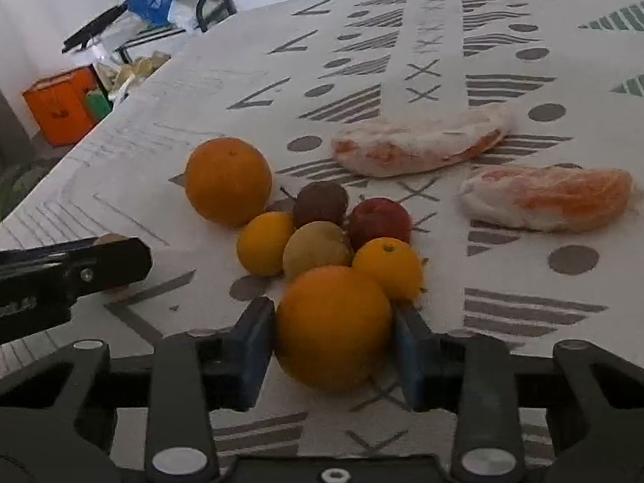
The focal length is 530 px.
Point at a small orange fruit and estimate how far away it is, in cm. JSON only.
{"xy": [389, 260], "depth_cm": 16.7}
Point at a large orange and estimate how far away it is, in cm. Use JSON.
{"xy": [228, 181], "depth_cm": 22.5}
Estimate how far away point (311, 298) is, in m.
0.133
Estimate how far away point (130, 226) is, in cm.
26.4
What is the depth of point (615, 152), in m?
0.200
